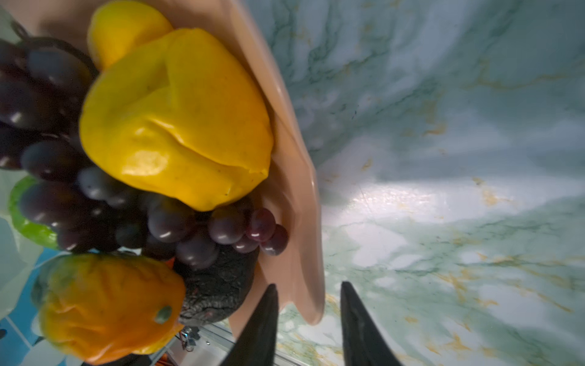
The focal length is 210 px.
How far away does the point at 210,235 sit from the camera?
0.332 ft

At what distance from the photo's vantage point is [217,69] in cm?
7.5

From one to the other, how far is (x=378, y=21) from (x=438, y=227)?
0.107m

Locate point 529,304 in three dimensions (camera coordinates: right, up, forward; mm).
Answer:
(124, -67, 114)

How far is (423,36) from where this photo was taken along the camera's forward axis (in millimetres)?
89

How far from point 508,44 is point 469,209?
0.233 feet

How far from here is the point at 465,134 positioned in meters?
0.096

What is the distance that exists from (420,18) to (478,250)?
0.117m

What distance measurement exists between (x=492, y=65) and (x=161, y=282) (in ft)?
0.598

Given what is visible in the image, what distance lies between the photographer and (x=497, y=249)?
0.110 meters

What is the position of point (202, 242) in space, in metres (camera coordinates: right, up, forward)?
(-0.053, -0.030, 0.102)

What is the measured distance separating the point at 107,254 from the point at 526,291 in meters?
0.227

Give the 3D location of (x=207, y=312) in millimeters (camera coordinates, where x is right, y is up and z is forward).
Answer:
(-63, -79, 127)

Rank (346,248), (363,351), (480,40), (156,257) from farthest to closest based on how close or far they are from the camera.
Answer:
1. (346,248)
2. (156,257)
3. (480,40)
4. (363,351)

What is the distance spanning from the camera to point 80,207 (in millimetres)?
94

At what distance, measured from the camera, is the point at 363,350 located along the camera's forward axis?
0.061 metres

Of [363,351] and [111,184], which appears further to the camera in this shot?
[111,184]

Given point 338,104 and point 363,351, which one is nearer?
point 363,351

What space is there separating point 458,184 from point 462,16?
0.230 ft

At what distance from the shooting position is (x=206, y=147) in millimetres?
73

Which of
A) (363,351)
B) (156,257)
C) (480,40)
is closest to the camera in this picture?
(363,351)

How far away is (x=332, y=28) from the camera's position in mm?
103
